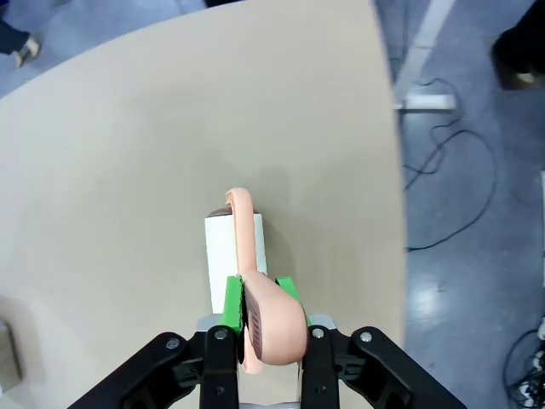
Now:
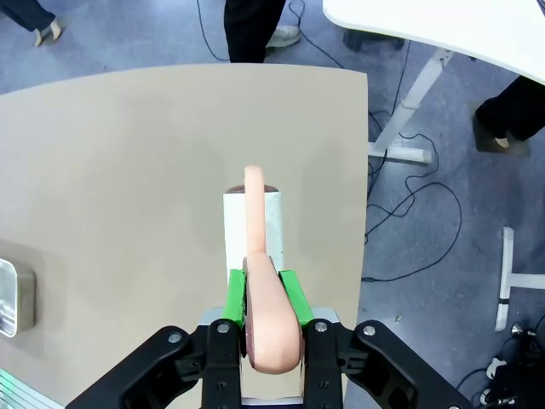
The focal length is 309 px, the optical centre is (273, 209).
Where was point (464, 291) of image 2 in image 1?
[508, 248]
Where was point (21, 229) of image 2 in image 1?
out of view
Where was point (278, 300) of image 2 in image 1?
moved
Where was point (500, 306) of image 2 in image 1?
[544, 260]
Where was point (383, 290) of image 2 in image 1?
[422, 259]
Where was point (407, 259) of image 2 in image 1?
[444, 220]
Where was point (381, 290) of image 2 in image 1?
[419, 259]
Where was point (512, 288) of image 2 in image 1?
out of view
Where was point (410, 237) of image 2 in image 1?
[444, 195]
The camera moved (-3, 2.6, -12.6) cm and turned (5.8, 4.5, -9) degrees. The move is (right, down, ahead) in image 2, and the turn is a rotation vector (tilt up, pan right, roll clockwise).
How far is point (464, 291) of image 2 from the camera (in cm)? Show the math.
In image 1: (508, 248)
Lens distortion: too large to triangulate
Depth by eye ≈ 101.9 cm
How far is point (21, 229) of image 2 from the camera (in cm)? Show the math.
In image 1: out of view, so can't triangulate
Depth by eye ≈ 42.8 cm
